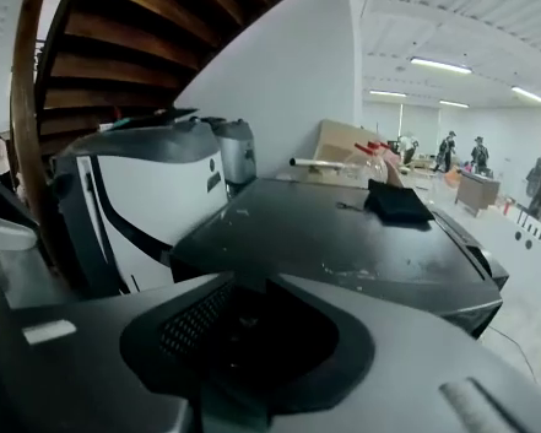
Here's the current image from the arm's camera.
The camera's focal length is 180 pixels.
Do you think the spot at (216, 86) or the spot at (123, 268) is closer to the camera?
the spot at (123, 268)
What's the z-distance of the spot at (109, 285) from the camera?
60.5 centimeters
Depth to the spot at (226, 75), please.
128.2 centimeters
